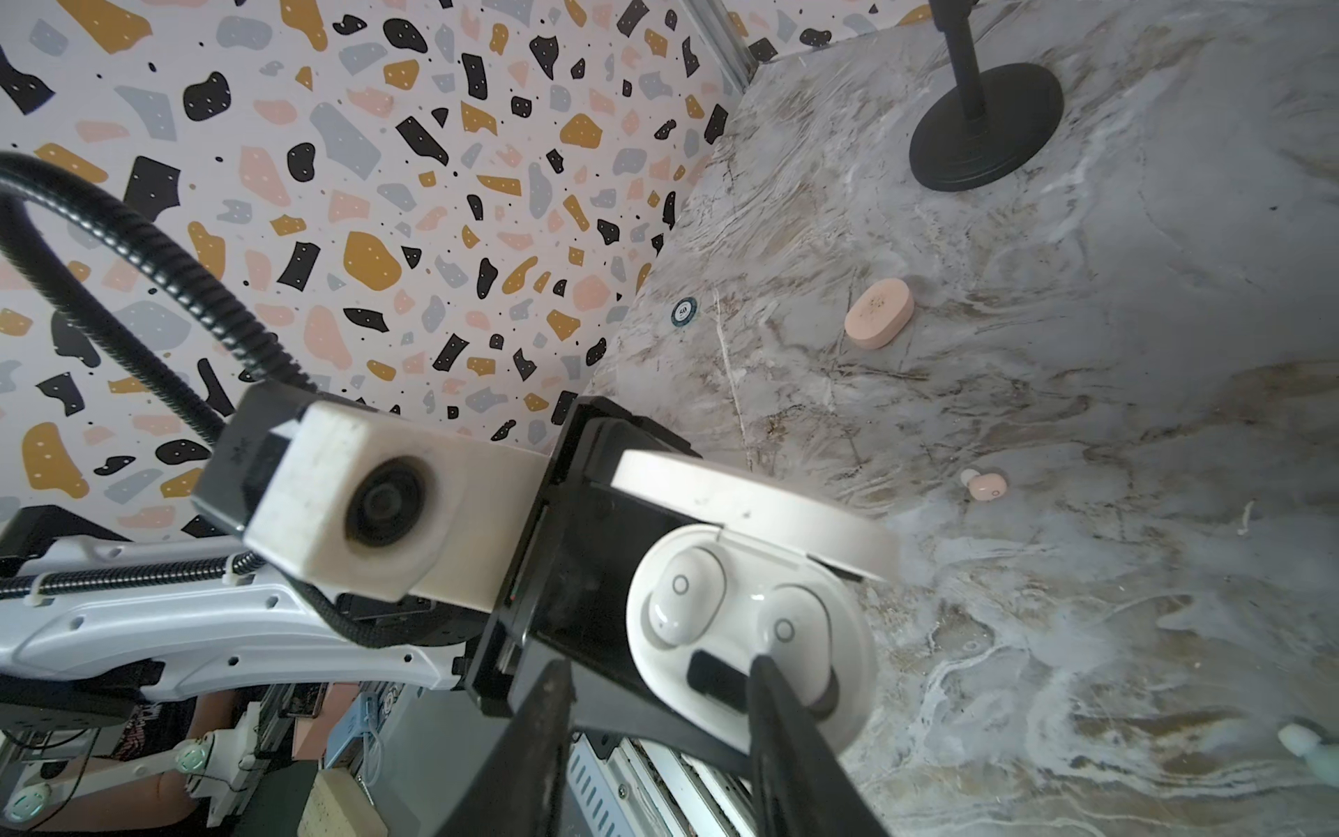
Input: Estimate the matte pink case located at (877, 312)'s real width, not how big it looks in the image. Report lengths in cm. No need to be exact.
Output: roughly 4 cm
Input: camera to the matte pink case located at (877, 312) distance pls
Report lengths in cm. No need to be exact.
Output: roughly 40 cm
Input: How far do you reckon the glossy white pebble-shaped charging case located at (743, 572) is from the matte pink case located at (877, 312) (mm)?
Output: roughly 357 mm
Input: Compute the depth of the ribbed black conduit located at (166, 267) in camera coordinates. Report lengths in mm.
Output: roughly 114 mm
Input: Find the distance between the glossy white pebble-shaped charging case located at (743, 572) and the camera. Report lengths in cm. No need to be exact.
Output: roughly 11 cm
